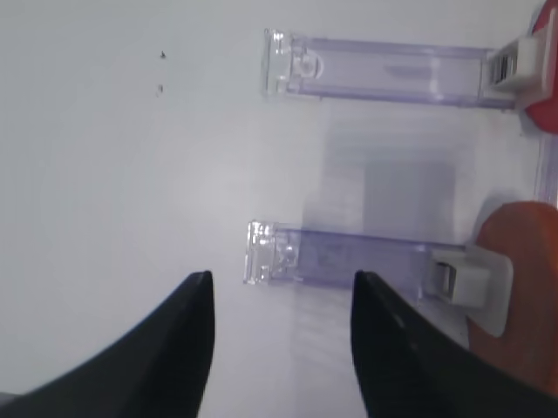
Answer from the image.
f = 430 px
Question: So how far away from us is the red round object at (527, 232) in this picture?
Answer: It's about 183 millimetres away.

